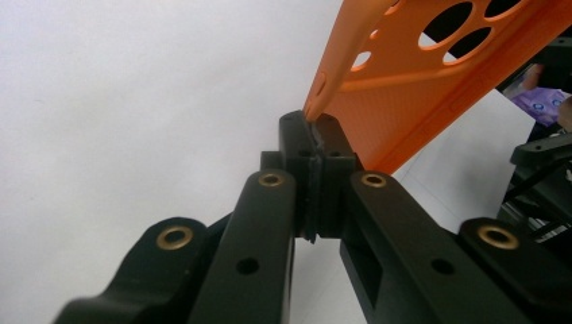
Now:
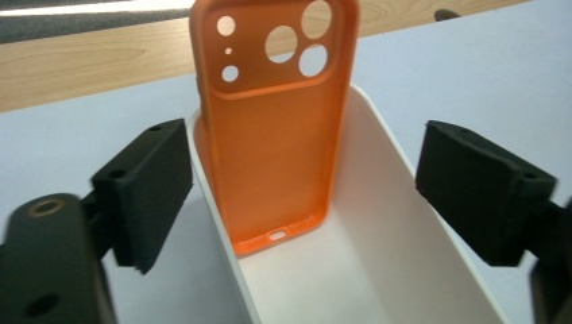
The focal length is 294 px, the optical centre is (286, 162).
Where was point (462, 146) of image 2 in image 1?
on the gripper
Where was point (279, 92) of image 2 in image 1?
moved
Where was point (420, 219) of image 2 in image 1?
out of view
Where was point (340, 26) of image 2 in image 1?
moved
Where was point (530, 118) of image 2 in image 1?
[222, 51]
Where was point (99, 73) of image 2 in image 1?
out of view
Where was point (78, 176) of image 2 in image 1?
out of view
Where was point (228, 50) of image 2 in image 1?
moved
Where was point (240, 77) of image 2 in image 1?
moved
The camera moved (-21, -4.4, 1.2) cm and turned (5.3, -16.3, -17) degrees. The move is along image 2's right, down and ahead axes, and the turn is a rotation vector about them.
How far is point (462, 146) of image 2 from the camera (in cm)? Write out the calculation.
Same point in image 1: it moves with the camera, so can't triangulate
Estimated depth ≈ 8.6 cm
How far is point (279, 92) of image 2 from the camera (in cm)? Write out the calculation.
Same point in image 1: it moved, so can't triangulate
Estimated depth ≈ 14.4 cm
